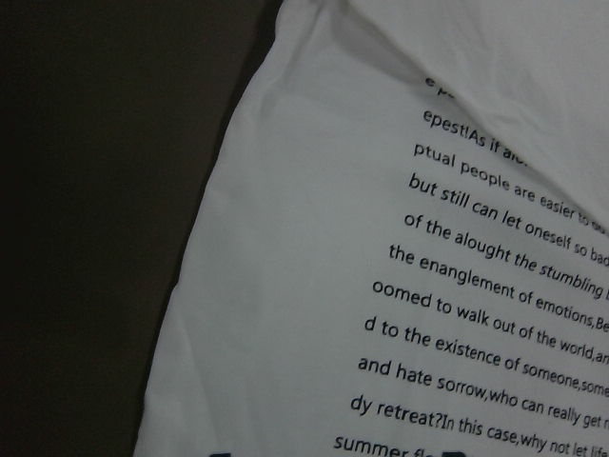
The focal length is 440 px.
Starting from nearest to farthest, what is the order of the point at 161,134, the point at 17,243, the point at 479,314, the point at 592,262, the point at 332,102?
the point at 17,243
the point at 161,134
the point at 332,102
the point at 479,314
the point at 592,262

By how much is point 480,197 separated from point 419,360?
0.351 ft

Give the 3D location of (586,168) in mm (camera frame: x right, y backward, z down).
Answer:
(199, -311, -45)

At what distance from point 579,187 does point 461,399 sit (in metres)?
0.170

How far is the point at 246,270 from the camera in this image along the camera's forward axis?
8.83 inches

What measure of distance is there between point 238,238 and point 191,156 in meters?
0.047

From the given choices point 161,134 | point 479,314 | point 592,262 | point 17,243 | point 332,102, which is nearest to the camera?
point 17,243

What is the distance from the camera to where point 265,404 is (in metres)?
0.224

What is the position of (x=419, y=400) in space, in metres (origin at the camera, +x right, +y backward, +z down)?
(0.065, -0.254, 0.097)

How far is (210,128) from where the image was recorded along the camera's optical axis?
0.222 m

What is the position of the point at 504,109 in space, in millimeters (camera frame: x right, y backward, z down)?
(130, -287, -79)

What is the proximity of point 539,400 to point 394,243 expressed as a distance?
14.6cm

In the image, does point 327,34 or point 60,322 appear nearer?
point 60,322

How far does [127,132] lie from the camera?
0.208 meters

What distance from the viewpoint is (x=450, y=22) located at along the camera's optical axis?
0.898ft

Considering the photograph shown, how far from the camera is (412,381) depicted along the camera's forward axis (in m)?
0.253

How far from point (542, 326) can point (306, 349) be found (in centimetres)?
16.5

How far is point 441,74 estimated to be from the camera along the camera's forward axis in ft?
0.884

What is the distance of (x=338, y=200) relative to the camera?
0.244 m

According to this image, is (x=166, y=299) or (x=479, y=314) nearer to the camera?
(x=166, y=299)

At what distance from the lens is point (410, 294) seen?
0.255 m

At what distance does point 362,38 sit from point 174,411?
22.2 centimetres
